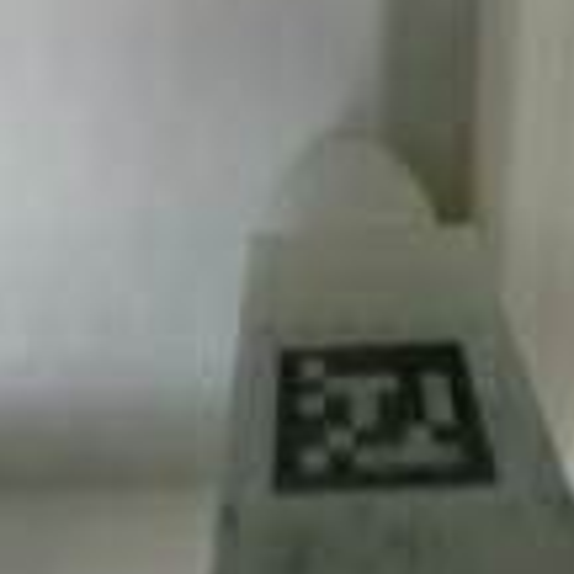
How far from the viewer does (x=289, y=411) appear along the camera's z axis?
82 mm

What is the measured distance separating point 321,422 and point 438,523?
1.5 cm

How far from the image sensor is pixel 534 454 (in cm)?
7.5

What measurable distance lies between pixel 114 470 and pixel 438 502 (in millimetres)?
89

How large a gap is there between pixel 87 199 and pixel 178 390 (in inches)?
0.93

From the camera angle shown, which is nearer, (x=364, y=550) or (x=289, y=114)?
(x=364, y=550)

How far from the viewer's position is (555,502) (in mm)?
70

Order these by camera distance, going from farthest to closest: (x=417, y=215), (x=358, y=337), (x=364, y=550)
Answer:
(x=417, y=215), (x=358, y=337), (x=364, y=550)

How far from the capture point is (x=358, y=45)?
137 mm

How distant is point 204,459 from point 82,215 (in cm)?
3.1

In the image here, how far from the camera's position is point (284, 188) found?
0.457 ft

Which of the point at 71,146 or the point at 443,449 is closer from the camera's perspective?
the point at 443,449

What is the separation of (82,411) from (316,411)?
7.6cm

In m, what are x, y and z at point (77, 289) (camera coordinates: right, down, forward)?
(-0.035, 0.000, 0.144)

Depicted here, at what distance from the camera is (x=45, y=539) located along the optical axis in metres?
0.139

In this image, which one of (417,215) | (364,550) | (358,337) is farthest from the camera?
(417,215)

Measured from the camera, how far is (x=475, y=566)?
0.066 metres

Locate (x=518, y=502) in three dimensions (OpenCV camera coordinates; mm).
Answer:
(20, 10, 71)

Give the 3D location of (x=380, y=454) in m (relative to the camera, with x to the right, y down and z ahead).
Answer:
(0.009, 0.009, 0.077)

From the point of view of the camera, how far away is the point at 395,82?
138mm

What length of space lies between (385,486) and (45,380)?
0.290 ft

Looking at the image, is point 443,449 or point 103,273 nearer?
point 443,449

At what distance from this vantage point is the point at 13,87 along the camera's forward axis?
13.8 centimetres
